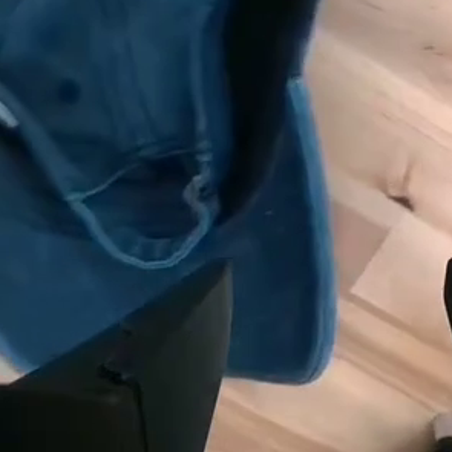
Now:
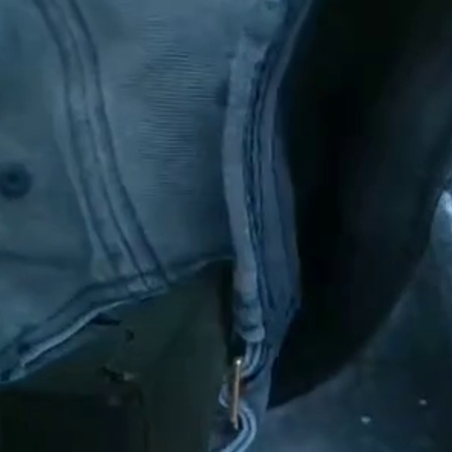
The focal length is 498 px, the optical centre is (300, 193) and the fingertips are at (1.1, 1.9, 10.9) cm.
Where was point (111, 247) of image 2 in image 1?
[130, 126]
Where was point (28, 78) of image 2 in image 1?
[81, 28]
